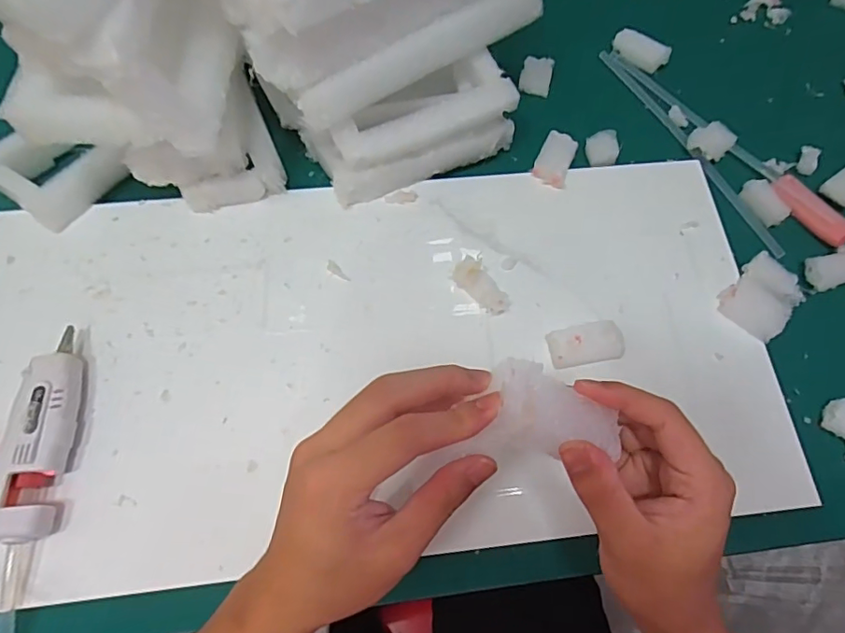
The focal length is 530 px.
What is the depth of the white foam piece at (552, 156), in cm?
47.4
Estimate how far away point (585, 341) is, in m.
0.390
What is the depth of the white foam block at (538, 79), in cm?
52.6
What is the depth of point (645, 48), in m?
0.527
